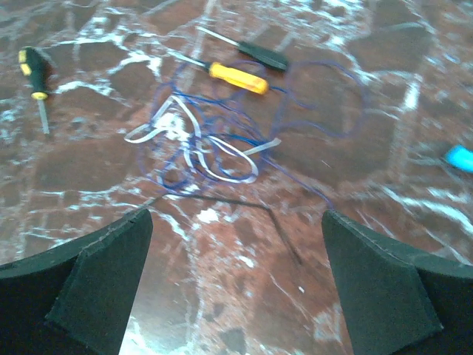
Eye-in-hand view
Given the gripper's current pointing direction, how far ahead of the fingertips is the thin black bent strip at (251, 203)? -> 4.1 inches from the fingertips.
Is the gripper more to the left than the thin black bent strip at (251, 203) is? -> yes
